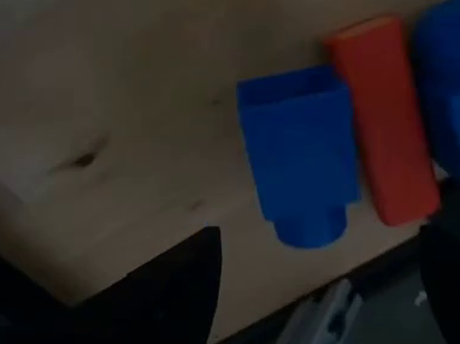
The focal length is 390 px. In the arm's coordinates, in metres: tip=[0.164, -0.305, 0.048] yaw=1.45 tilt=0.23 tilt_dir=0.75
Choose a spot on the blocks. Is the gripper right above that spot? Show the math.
Blocks: pixel (389, 122)
Going straight down, the gripper lands at: (306, 197)
Offset right in the picture: about 0.032 m
Offset up in the picture: about 0.020 m
Picture right, in the arm's axes = (cos(yaw), sin(yaw)) = (cos(1.45), sin(1.45)) = (0.121, 0.993)
Picture up, in the arm's axes = (-sin(yaw), cos(yaw)) = (-0.993, 0.121)
Move = offset right * picture right + offset up * picture up = 0.032 * (0.121, 0.993) + 0.020 * (-0.993, 0.121) = (-0.016, 0.034) m
Target = tip + move = (0.164, -0.305) + (-0.016, 0.034) = (0.148, -0.271) m
Length of the move = sqrt((-0.016)^2 + 0.034^2) = 0.038 m
Lined up (within 0.02 m)? 0.038 >= 0.02, so no
